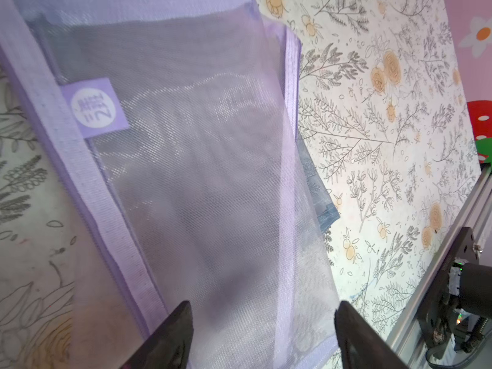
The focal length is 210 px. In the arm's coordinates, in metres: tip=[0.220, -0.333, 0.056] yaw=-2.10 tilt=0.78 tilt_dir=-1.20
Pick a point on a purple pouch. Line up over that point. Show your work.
Purple pouch: pixel (187, 160)
Spot straight below the gripper: (233, 283)
Gap right in the picture ≈ -0.030 m
Gap up in the picture ≈ 0.069 m
Picture right, in the arm's axes = (cos(yaw), sin(yaw)) = (cos(-2.10), sin(-2.10)) = (-0.505, -0.863)
Picture up, in the arm's axes = (-sin(yaw), cos(yaw)) = (0.863, -0.505)
Move = gap right × picture right + gap up × picture up = -0.030 × (-0.505, -0.863) + 0.069 × (0.863, -0.505) = (0.075, -0.009) m
Target = tip + move = (0.220, -0.333) + (0.075, -0.009) = (0.295, -0.342) m
Distance to move = √(0.075² + (-0.009)²) = 0.076 m
Lined up before moving (within 0.02 m)? 0.076 ≥ 0.02, so no
